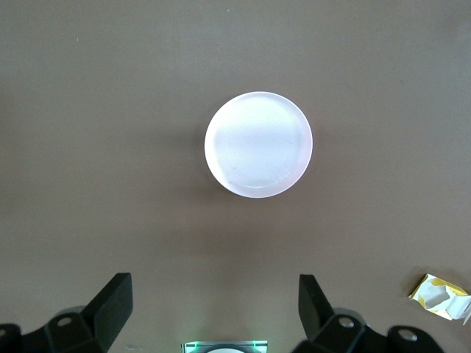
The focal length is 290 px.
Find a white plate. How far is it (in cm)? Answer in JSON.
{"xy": [257, 144], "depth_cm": 50.0}
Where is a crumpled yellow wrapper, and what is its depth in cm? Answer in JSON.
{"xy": [439, 294], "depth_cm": 59.8}
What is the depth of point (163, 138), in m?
0.495
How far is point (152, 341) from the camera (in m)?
0.636
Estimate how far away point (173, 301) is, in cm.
60.2
